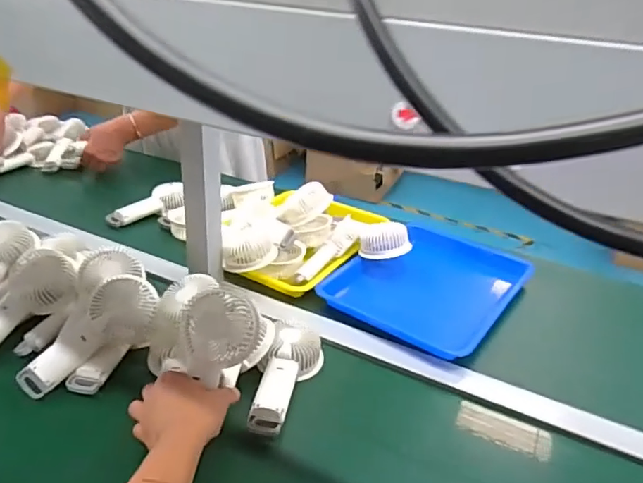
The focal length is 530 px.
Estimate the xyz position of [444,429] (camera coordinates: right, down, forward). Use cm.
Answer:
(14.9, 22.8, 64.2)

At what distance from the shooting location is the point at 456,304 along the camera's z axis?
2.763 ft

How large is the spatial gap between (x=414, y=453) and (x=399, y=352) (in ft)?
0.451

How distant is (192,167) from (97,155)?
59.7 centimetres

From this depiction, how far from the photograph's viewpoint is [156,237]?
982mm

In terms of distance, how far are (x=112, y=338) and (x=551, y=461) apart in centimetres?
53.6

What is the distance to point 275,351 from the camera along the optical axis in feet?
2.212

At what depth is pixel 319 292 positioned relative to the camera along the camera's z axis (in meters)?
0.822

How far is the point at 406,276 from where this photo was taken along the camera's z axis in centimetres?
89.9

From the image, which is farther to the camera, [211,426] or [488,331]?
[488,331]

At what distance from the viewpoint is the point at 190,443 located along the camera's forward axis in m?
0.461

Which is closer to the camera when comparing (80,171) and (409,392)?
(409,392)

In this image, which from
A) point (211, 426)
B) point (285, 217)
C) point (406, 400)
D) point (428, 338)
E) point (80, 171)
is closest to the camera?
point (211, 426)

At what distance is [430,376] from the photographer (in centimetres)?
68.4

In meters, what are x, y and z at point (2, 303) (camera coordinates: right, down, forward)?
(-0.416, 0.081, 0.681)

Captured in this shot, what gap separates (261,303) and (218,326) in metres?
0.220

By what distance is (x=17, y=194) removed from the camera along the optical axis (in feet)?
3.904

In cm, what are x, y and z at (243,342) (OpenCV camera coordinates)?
(-8.5, 11.0, 57.2)

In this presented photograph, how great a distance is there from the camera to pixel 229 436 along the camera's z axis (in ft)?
1.857

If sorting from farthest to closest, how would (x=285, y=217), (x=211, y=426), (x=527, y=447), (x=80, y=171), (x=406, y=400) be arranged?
1. (x=80, y=171)
2. (x=285, y=217)
3. (x=406, y=400)
4. (x=527, y=447)
5. (x=211, y=426)

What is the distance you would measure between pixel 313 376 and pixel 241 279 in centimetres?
22.1

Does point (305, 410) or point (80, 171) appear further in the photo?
point (80, 171)

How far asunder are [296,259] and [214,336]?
30.8 centimetres
